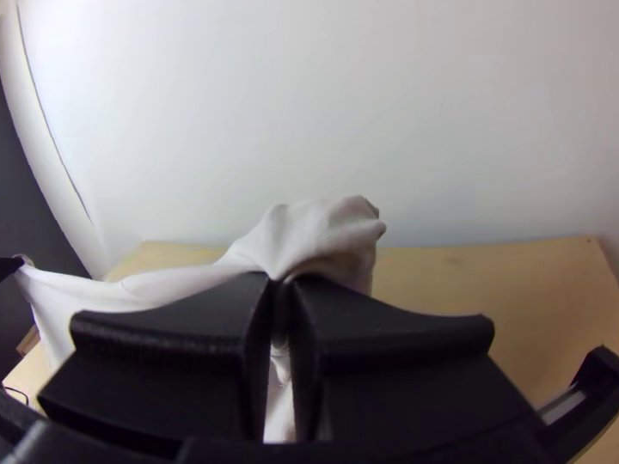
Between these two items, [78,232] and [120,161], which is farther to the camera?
[78,232]

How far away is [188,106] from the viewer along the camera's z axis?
528 mm

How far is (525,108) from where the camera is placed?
34.2cm

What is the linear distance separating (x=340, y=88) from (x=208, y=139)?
29.5cm

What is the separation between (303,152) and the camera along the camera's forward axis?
0.520 meters

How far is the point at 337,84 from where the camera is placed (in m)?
0.425

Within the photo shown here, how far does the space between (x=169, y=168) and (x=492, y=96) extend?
69.0 cm

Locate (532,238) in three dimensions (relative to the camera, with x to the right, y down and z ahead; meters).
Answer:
(0.444, 0.029, 0.464)

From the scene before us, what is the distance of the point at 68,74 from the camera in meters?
0.563

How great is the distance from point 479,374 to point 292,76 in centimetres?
48.8

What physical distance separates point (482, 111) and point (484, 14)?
0.153 metres

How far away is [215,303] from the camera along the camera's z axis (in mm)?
62

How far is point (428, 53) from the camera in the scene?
0.350 m

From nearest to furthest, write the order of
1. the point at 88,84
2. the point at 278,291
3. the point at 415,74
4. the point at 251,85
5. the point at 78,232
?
the point at 278,291 < the point at 415,74 < the point at 251,85 < the point at 88,84 < the point at 78,232

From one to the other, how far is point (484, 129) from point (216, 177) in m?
0.537

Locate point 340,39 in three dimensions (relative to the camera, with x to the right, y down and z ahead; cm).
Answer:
(5.3, -28.8, 37.6)

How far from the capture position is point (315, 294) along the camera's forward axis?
75 millimetres

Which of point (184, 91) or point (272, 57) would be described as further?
point (184, 91)

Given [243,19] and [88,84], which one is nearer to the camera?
[243,19]

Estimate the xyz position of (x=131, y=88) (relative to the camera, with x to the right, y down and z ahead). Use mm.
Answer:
(-411, -326, 537)

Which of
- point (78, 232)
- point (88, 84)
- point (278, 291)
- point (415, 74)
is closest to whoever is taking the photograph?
point (278, 291)

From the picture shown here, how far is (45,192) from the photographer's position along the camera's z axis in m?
1.048

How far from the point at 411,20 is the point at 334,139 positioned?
24.2cm
